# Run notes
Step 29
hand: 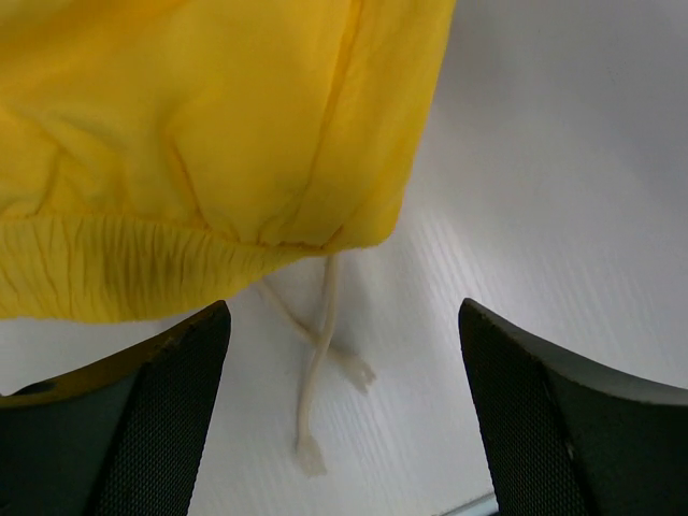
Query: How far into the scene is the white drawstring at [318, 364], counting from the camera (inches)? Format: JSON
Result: {"result_in": 8.6}
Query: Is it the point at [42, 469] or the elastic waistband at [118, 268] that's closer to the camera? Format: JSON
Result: {"result": "point at [42, 469]"}
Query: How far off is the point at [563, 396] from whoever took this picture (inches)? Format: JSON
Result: {"result_in": 3.1}
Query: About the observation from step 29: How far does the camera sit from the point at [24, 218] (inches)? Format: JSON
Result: {"result_in": 6.9}
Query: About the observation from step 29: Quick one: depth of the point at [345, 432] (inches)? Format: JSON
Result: {"result_in": 8.8}
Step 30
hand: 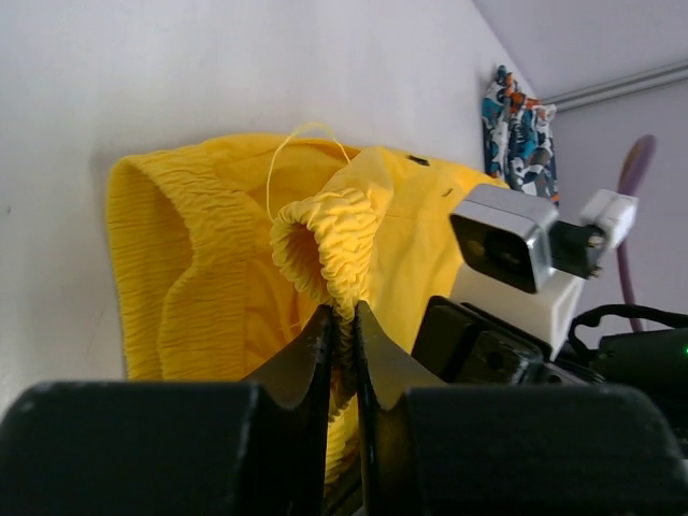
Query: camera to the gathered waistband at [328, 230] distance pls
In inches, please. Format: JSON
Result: {"result_in": 4.9}
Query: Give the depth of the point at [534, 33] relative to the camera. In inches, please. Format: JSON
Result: {"result_in": 26.9}
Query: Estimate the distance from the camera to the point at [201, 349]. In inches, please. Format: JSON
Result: {"result_in": 7.7}
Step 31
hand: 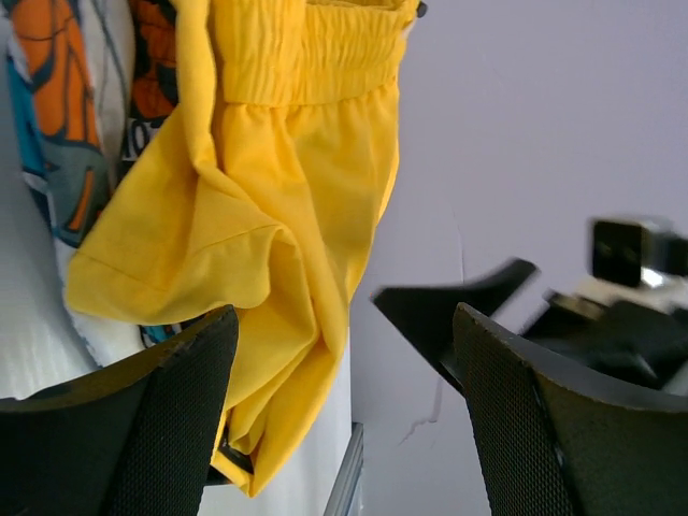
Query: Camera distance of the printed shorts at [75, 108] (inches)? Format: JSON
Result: {"result_in": 4.5}
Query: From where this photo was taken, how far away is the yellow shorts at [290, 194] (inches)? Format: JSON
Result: {"result_in": 6.7}
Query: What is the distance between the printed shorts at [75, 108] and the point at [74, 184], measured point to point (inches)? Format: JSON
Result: {"result_in": 0.8}
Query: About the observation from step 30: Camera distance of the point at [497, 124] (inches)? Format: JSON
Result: {"result_in": 23.2}
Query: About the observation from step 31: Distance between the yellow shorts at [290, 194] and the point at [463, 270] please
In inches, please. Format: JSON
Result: {"result_in": 19.0}
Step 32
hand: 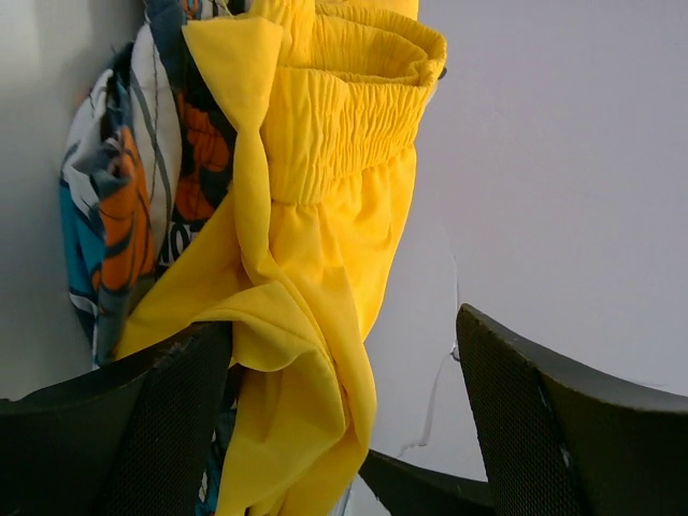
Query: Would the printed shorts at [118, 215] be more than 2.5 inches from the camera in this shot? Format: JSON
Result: {"result": true}
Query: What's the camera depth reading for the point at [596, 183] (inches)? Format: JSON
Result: {"result_in": 21.5}
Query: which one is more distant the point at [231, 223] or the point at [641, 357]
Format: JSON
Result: {"result": "point at [641, 357]"}
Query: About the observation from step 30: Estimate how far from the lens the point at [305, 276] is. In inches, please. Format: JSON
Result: {"result_in": 5.5}
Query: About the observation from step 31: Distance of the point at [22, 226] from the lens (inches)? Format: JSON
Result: {"result_in": 5.3}
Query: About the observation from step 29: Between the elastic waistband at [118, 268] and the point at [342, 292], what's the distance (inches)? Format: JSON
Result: {"result_in": 4.3}
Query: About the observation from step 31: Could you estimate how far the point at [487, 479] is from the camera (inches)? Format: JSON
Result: {"result_in": 4.4}
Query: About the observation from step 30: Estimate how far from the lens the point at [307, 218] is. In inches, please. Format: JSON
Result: {"result_in": 4.9}
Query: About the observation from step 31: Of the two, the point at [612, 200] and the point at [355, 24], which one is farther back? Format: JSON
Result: {"result": "point at [612, 200]"}
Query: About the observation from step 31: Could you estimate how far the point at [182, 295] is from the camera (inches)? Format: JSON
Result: {"result_in": 5.6}
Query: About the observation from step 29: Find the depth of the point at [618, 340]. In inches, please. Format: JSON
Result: {"result_in": 9.6}
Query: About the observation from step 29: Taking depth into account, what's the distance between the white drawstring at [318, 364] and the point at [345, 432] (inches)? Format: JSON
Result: {"result_in": 1.6}
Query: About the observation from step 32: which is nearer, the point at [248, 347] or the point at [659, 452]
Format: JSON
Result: {"result": "point at [659, 452]"}
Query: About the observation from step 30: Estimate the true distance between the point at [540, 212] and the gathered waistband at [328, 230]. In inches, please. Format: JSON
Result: {"result_in": 3.8}
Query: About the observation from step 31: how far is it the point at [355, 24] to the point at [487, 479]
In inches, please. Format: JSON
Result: {"result_in": 8.5}
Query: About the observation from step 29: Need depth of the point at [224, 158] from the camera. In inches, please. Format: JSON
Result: {"result_in": 7.3}
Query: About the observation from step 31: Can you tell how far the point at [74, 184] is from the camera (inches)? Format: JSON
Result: {"result_in": 4.7}
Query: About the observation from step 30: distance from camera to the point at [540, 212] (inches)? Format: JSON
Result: {"result_in": 6.7}
